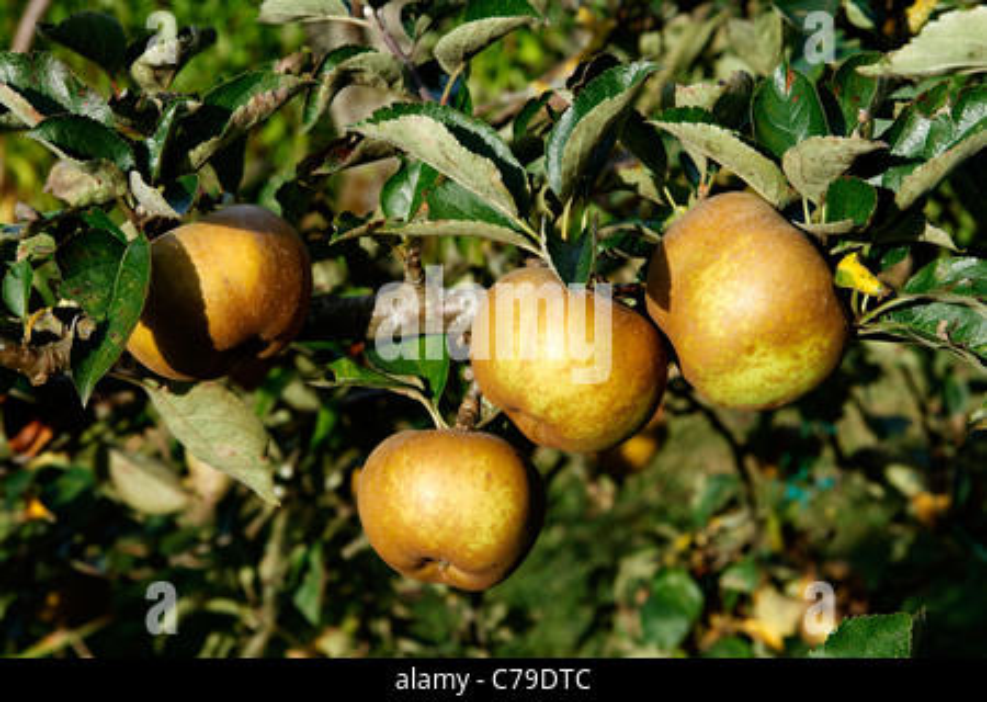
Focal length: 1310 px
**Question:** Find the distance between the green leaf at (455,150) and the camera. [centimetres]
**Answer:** ~43.8 cm

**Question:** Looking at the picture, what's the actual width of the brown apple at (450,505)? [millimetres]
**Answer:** ~69 mm

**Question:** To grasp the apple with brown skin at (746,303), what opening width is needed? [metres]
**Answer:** ~0.075 m

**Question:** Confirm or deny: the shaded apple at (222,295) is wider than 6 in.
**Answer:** no

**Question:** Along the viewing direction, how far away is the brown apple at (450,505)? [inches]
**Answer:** ~18.7 in

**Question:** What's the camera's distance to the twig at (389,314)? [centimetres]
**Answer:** ~53.3 cm

